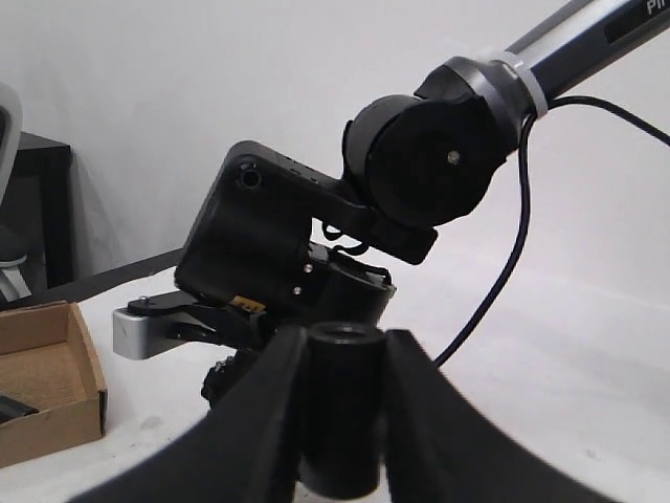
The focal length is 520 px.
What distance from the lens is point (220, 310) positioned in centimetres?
26.6

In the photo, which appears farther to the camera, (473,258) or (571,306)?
(473,258)

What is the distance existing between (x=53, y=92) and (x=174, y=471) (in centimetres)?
151.0

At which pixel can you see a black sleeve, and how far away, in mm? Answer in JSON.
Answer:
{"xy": [337, 403], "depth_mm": 104}

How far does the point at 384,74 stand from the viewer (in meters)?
0.838

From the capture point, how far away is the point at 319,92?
0.913m

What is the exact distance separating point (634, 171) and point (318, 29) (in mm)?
533

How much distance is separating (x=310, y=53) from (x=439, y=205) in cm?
71.4

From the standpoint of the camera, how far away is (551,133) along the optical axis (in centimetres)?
72.4

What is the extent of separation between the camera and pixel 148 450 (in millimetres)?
378

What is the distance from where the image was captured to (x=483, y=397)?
46.8 cm

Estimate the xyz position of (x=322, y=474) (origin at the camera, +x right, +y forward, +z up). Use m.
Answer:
(-0.003, 0.106, -0.050)

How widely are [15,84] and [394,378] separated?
1663 millimetres

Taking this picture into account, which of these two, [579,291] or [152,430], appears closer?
[152,430]

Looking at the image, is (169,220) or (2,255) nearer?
(2,255)

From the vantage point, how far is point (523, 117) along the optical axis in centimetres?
27.0

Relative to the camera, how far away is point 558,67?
266mm

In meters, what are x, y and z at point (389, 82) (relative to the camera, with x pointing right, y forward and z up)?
(0.087, 0.837, 0.238)
